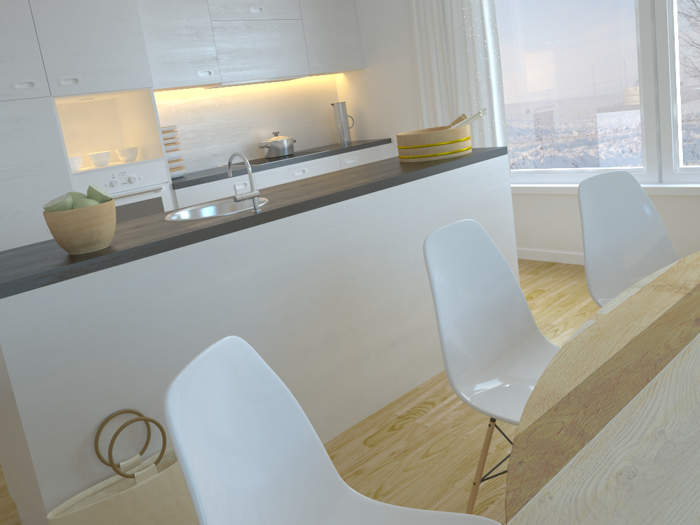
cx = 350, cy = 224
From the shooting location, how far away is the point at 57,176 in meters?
3.35

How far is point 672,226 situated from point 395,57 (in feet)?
7.91

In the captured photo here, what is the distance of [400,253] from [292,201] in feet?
1.90

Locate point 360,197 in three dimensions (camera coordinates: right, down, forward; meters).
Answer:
(0.04, -0.11, 2.43)

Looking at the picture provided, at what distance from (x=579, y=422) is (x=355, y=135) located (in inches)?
181

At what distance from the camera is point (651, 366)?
111cm

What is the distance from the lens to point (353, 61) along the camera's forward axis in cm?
505

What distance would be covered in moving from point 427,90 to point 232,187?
65.8 inches

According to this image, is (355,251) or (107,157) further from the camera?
(107,157)

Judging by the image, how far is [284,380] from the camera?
2.22 meters

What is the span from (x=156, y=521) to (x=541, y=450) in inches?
50.9

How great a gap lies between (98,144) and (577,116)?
3.18 m

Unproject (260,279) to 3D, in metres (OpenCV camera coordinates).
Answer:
(-0.31, 0.19, 2.13)

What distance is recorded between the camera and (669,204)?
3.58 m

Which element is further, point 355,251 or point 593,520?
point 355,251

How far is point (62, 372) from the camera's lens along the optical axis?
170 cm

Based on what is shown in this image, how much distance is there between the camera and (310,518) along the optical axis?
45.1 inches

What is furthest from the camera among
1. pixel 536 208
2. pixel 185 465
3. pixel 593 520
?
pixel 536 208

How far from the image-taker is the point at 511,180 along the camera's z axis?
4400 mm

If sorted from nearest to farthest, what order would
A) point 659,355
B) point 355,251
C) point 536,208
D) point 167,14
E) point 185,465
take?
point 185,465 → point 659,355 → point 355,251 → point 167,14 → point 536,208

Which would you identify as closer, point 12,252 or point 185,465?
point 185,465

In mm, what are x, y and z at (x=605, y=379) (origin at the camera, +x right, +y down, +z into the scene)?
(461, 279, 1091)

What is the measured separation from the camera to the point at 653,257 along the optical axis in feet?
7.28
